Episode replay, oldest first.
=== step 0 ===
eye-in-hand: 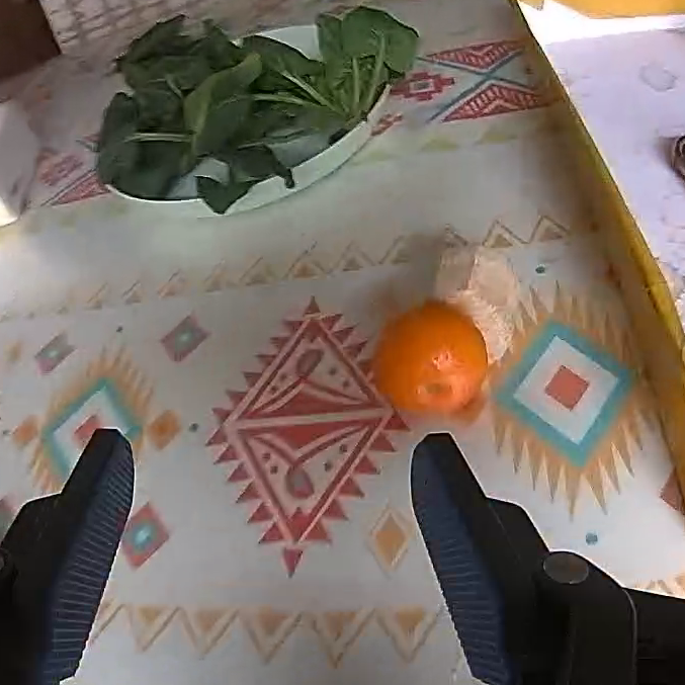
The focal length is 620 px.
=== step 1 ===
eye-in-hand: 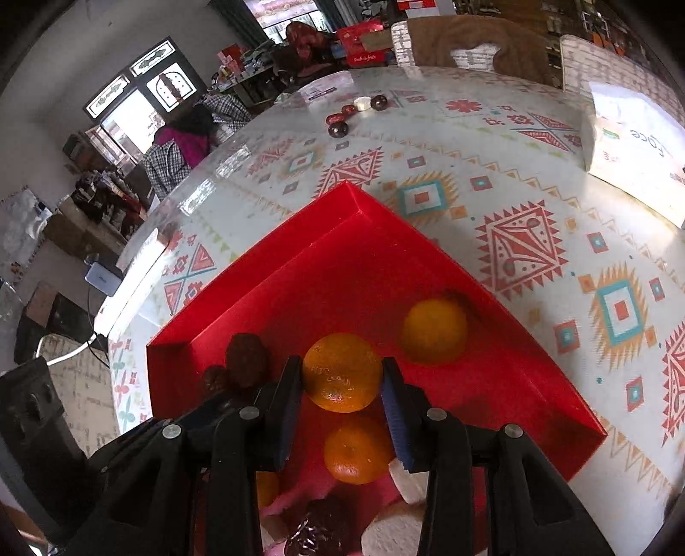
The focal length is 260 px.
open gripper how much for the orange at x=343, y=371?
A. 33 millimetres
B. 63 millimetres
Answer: A
